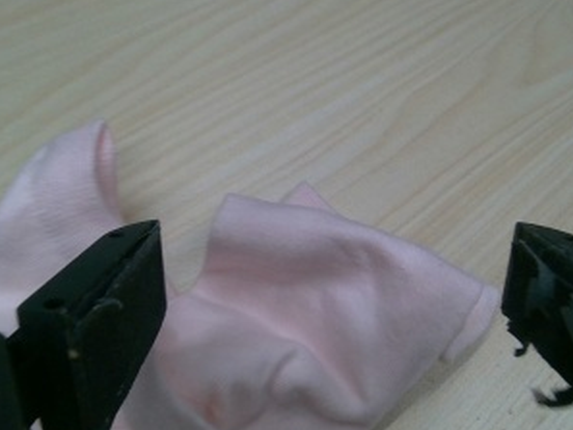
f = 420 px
1. I'm trying to figure out if pixel (450, 157) or pixel (346, 319) is closer to the camera. Which?
pixel (346, 319)
2. Does pixel (357, 22) lie farther from the camera than pixel (309, 265)? (Y/N)
Y
3. Estimate depth: the pink cloth seen at (313, 319). Roughly is fine. Write numbers in words.
one hundred thirty-one millimetres
4. how far away is pixel (452, 411) from the camera in this shot
Roughly is fine. Write numbers in words.
one hundred thirty millimetres
5. Find the distance between the pink cloth seen at (313, 319) and pixel (357, 22). Roughly is fine. Write numbers in words.
one hundred sixty-four millimetres
6. Checking: how far is pixel (400, 164) from my camera right now? Roughly is fine. Write numbers in words.
one hundred seventy-seven millimetres
7. Can you tell how far pixel (307, 203) is from the camera? Roughly is fine. Write numbers in words.
one hundred sixty-three millimetres
